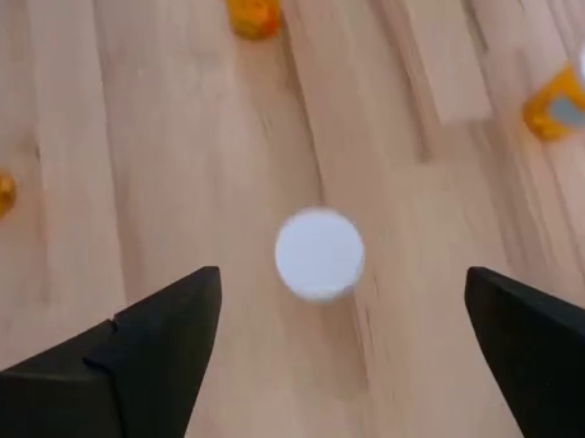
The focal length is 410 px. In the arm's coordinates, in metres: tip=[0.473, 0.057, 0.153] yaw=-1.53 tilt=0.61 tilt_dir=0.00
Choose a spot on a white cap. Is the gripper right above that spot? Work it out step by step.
White cap: pixel (319, 245)
Spot straight below the gripper: (324, 297)
Error right in the image ≈ -0.003 m
Error up in the image ≈ 0.025 m
Image right, in the arm's axes = (cos(yaw), sin(yaw)) = (cos(-1.53), sin(-1.53)) = (0.041, -0.999)
Image up, in the arm's axes = (-sin(yaw), cos(yaw)) = (0.999, 0.041)
Move = error right × image right + error up × image up = -0.003 × (0.041, -0.999) + 0.025 × (0.999, 0.041) = (0.025, 0.004) m
Target = tip + move = (0.473, 0.057) + (0.025, 0.004) = (0.498, 0.061) m
Distance to move = √(0.025² + 0.004²) = 0.025 m
Lined up (within 0.02 m)? 0.025 ≥ 0.02, so no
